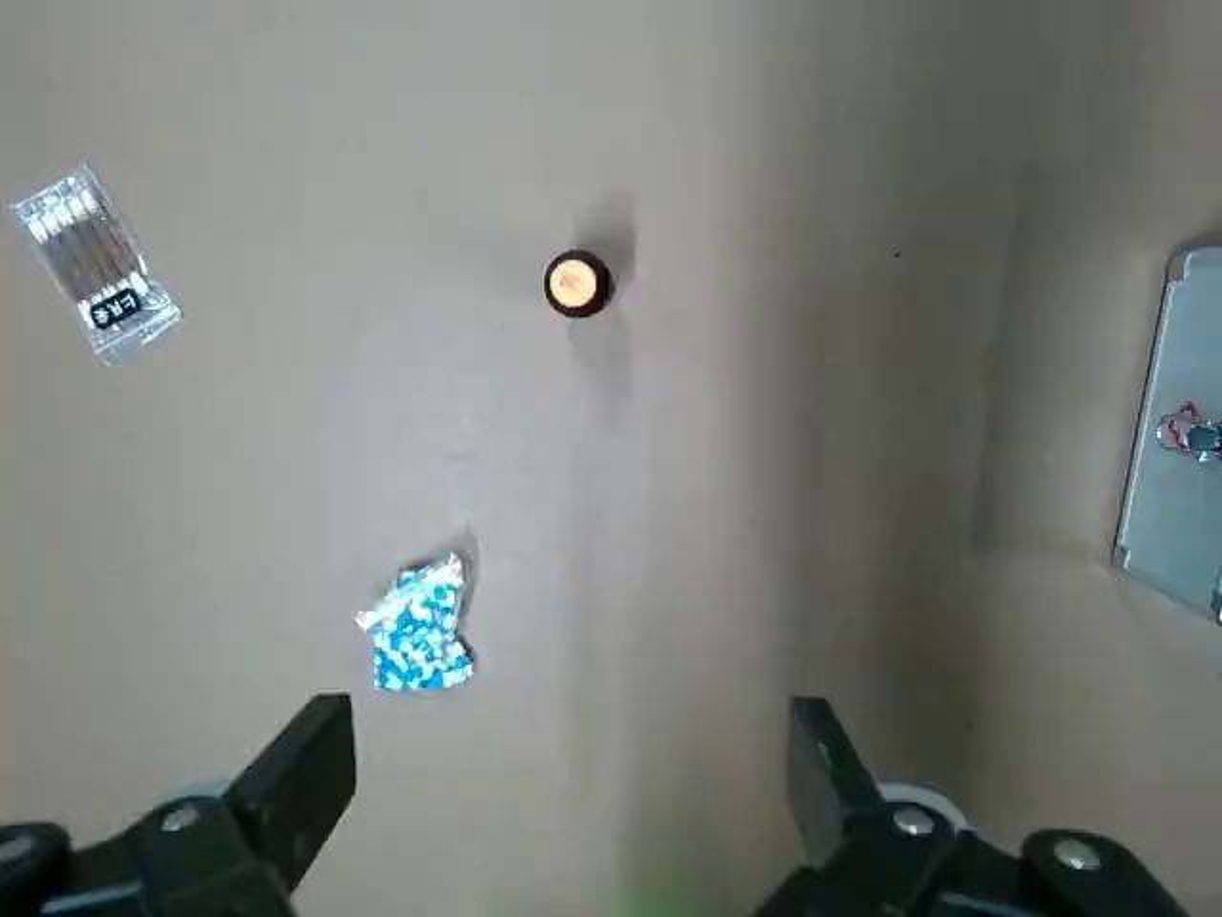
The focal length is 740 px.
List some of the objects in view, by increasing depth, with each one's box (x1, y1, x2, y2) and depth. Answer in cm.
1. clear battery pack: [13, 166, 181, 365]; 56.9 cm
2. blue white plastic packet: [355, 552, 474, 692]; 60.9 cm

